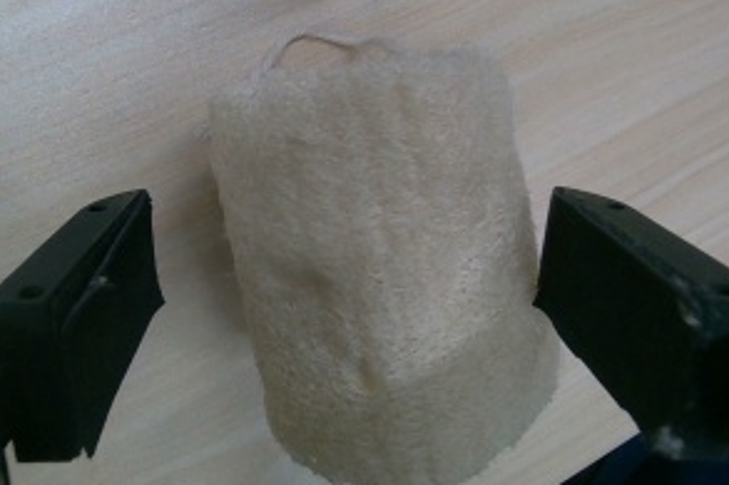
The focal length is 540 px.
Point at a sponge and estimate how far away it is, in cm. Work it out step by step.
Position in the image: (384, 262)
Opposite edges: (239, 286), (533, 230)
Apparent size = sqrt((533 - 239)^2 + (286 - 230)^2) = 299 px
True size: about 5.3 cm
Distance = focal length * true size / apparent size = 540 * 5.3 / 299 = 9.6 cm
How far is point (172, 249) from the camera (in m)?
0.142
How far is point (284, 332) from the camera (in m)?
0.100
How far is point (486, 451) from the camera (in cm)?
9.7
